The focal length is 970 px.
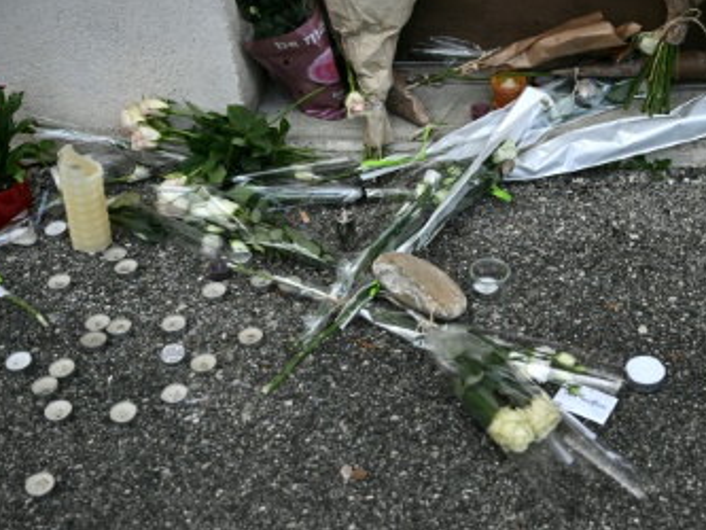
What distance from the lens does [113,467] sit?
2.76m

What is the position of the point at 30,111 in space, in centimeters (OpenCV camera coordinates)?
(-123, -60, 406)

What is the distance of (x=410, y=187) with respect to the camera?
3606 mm

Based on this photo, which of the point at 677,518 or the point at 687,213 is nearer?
the point at 677,518

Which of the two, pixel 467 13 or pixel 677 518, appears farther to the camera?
pixel 467 13

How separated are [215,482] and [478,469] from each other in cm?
69

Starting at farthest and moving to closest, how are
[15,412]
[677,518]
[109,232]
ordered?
[109,232] → [15,412] → [677,518]

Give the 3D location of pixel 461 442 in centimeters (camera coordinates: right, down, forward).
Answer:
(30, 48, 264)

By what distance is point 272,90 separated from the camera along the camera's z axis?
411cm

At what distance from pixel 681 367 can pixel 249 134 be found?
5.78 feet

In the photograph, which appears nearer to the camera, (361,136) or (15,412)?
(15,412)

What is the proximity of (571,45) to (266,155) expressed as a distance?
1.22m

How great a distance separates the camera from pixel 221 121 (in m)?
3.68

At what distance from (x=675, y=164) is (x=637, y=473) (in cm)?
153

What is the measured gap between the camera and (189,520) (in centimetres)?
257

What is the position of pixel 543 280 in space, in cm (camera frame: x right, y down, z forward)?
(62, 5, 313)

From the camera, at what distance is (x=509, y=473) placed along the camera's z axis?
253 centimetres

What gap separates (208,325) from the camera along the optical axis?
317 centimetres

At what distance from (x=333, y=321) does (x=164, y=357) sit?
0.51 m

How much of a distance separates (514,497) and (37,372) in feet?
4.96

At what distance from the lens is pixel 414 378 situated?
9.35ft

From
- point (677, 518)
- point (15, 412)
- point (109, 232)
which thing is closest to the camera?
point (677, 518)

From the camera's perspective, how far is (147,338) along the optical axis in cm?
316
